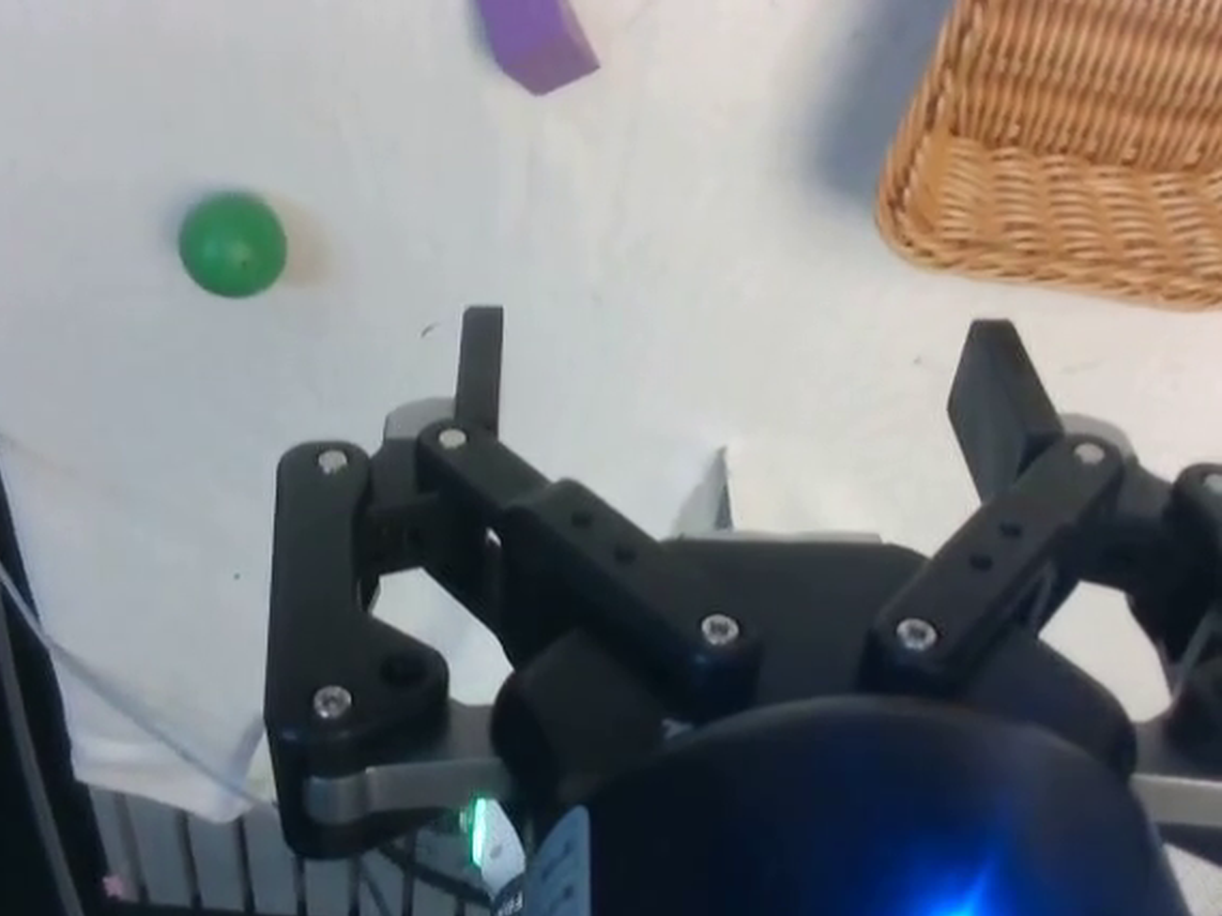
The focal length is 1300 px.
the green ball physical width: 4.4 cm
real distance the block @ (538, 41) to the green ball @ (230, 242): 15.3 cm
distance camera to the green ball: 53.5 cm
